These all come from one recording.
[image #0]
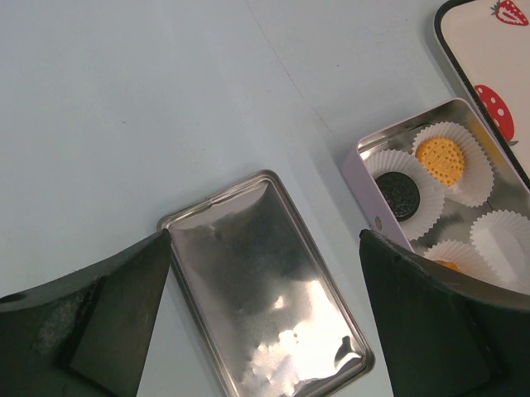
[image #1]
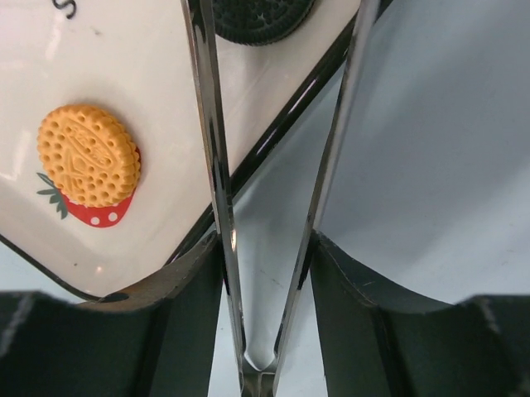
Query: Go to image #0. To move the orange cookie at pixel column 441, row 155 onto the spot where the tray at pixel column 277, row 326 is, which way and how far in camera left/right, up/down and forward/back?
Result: left: 15.3 cm; down: 14.8 cm; back: 2.8 cm
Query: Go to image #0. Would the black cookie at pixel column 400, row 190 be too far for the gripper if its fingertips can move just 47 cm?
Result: no
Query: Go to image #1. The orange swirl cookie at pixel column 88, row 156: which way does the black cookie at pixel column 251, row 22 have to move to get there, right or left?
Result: left
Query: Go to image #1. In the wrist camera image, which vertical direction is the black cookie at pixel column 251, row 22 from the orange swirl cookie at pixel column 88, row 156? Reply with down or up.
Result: up
